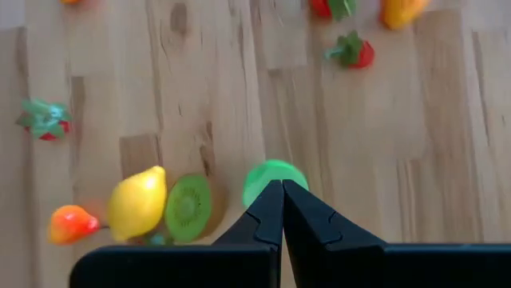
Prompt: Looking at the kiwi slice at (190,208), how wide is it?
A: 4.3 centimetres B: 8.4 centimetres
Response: A

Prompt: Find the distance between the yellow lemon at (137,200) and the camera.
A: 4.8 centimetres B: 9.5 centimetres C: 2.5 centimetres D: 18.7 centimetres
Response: D

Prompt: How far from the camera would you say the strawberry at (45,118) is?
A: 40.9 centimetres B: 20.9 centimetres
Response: B

